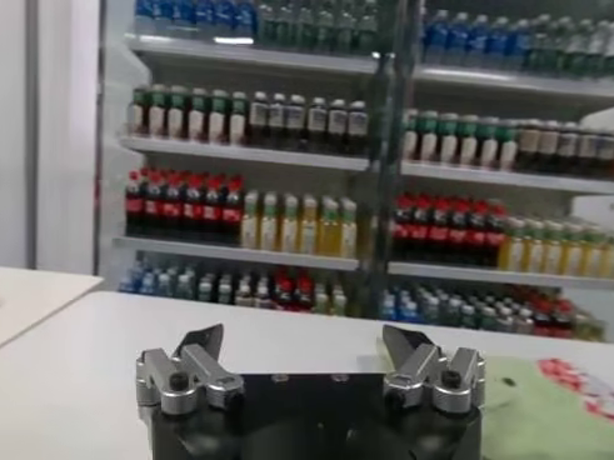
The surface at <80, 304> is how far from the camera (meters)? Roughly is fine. 0.62 meters
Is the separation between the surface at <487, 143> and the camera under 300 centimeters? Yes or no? yes
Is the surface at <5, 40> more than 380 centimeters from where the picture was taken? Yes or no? no
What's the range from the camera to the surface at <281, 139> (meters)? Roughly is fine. 1.52 meters
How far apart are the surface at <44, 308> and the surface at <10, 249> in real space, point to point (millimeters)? 1886 millimeters
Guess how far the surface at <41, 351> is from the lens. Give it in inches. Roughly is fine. 18 inches
